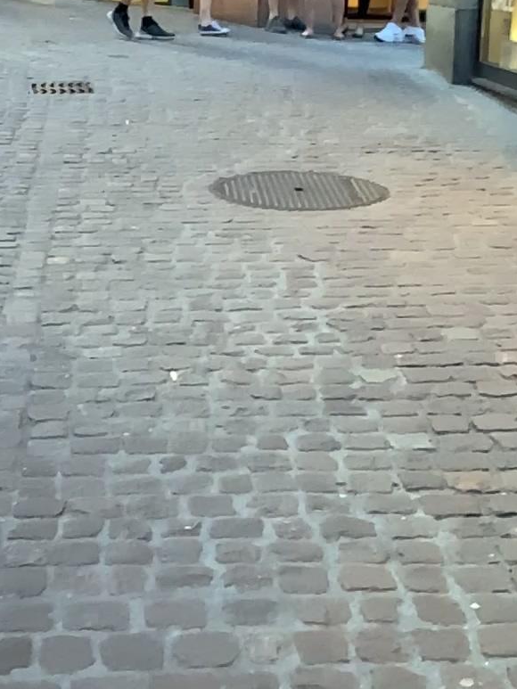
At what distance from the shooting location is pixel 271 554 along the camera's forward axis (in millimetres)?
2706

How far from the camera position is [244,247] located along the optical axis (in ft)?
15.5

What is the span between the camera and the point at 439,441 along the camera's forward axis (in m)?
3.22

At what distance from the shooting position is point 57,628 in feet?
7.94

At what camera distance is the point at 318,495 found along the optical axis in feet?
9.71

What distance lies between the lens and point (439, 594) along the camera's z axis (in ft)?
8.43

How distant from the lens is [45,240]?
4769 mm

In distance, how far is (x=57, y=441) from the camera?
10.4 ft
